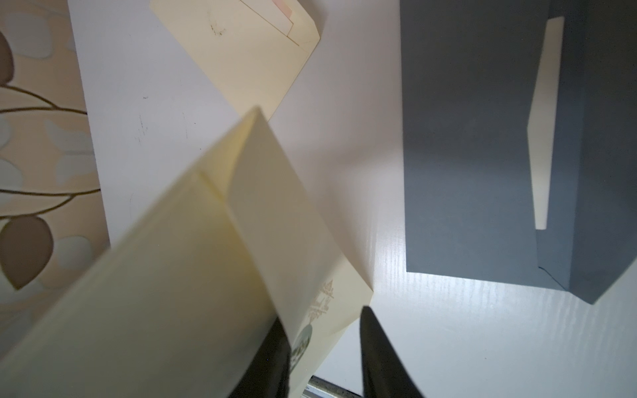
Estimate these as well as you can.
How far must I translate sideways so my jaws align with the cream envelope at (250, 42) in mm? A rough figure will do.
left by 79 mm
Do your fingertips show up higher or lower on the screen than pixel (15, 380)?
higher
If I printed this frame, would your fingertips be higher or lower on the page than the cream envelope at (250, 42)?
lower
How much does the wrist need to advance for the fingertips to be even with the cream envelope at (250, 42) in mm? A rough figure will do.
approximately 212 mm
